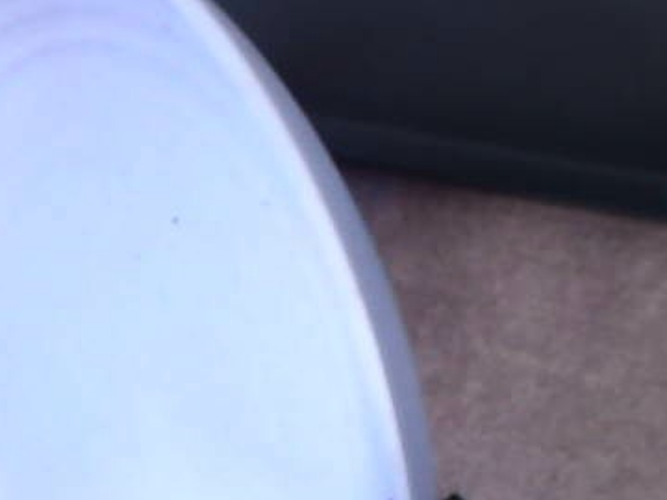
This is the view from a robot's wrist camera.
Operator: From where this photo was taken, how far away is the spot at pixel (586, 219)?
[A] 0.469 meters
[B] 0.237 meters
Robot: [B]
Operator: What's the depth of the spot at pixel (219, 265) in this frame?
[A] 0.148 meters
[B] 0.245 meters
Robot: [A]
Operator: What's the camera depth reading for the spot at pixel (397, 362)?
[A] 0.059 meters
[B] 0.164 meters
[C] 0.035 meters
[D] 0.098 meters
Robot: [D]
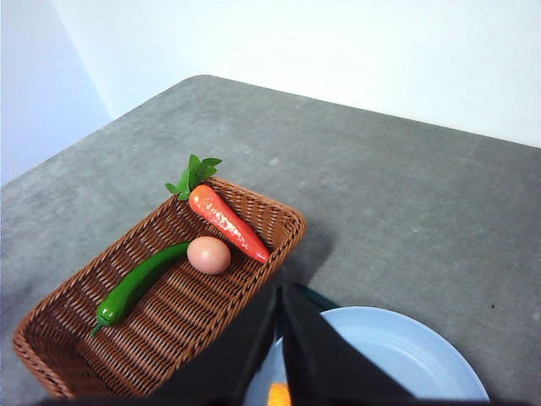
Operator: From where this photo was taken, how far away is the spot at pixel (239, 218)?
[A] 0.478 meters
[B] 0.989 meters
[C] 0.112 meters
[D] 0.231 meters
Robot: [A]
Operator: What's the depth of the spot at pixel (464, 349) in this frame?
[A] 0.040 meters
[B] 0.363 meters
[C] 0.173 meters
[D] 0.083 meters
Robot: [B]
Operator: What's the camera depth reading for the spot at pixel (413, 264)?
[A] 4.316 meters
[B] 0.945 meters
[C] 0.442 meters
[D] 2.019 meters
Robot: [C]
